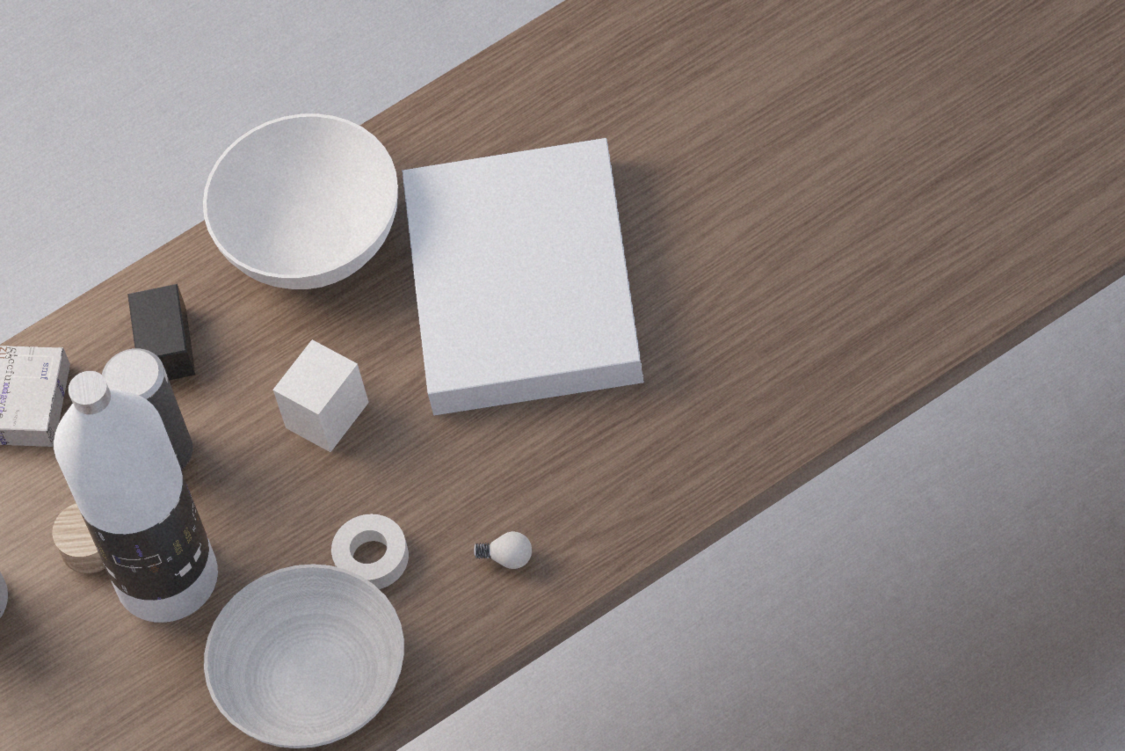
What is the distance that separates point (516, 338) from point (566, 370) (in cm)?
5.5

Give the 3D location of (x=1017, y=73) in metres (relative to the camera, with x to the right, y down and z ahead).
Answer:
(0.404, -0.268, 3.338)

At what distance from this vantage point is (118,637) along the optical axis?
3.142m

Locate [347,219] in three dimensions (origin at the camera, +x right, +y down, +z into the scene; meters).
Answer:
(-0.190, -0.138, 3.329)

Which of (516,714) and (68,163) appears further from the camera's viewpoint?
(68,163)

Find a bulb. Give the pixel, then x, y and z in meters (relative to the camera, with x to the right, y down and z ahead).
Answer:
[506,550], at (-0.046, 0.144, 3.113)

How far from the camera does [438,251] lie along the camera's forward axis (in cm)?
326.1

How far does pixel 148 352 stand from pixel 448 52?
3.835 ft

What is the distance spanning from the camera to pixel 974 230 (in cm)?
325.8

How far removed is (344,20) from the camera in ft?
13.982

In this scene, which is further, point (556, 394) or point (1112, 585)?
point (1112, 585)

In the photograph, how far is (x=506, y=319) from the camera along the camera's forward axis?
10.558 ft

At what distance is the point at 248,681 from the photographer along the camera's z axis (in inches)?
121.93

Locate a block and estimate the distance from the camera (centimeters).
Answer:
(321, 396), 316.7 centimeters

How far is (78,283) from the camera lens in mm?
4116

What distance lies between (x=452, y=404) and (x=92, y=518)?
0.358 m

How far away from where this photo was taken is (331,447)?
3.210 metres

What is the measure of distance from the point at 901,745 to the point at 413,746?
1.605 feet

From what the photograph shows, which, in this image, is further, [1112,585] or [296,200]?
[1112,585]
